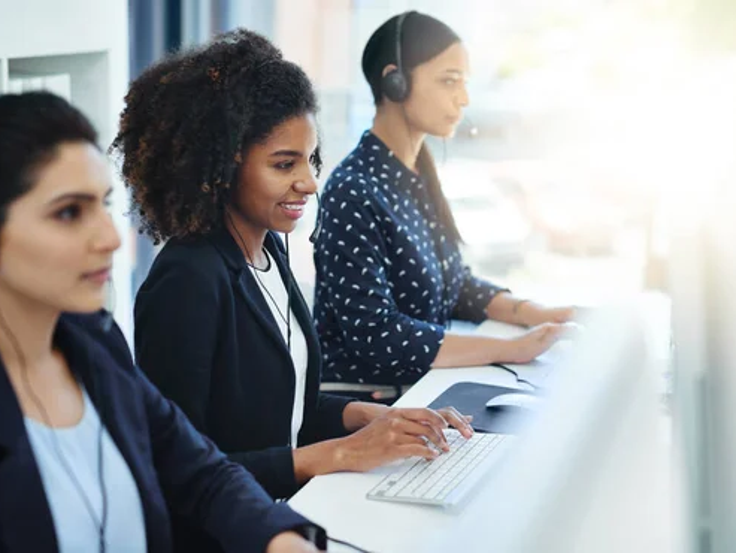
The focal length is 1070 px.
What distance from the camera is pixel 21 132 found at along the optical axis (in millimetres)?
998

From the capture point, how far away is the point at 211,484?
1204 mm

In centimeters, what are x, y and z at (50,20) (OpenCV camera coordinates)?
(-65, -52, 221)

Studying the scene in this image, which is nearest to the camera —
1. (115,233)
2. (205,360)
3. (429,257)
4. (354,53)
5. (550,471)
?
(550,471)

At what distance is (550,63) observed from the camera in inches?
137

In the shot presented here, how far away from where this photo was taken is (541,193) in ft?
12.4

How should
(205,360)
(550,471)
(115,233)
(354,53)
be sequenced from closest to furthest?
(550,471), (115,233), (205,360), (354,53)

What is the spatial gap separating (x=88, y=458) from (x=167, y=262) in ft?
1.29

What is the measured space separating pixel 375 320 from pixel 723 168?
119cm

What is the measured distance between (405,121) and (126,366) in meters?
1.12

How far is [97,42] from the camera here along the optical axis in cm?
238

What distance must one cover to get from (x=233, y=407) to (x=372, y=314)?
0.50 m

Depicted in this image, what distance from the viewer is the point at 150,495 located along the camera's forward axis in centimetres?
112

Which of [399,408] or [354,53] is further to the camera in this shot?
[354,53]

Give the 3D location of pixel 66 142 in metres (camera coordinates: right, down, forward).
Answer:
(-0.29, -0.13, 1.03)

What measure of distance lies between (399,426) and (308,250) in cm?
210

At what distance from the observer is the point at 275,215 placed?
1554 millimetres

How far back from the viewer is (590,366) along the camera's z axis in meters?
0.54

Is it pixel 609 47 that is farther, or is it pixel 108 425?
pixel 609 47

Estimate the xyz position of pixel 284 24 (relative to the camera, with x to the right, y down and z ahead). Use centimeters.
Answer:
(-25, -75, 322)

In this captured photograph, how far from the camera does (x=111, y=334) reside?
119 cm

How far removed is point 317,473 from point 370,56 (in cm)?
110

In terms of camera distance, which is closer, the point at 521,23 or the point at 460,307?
the point at 460,307
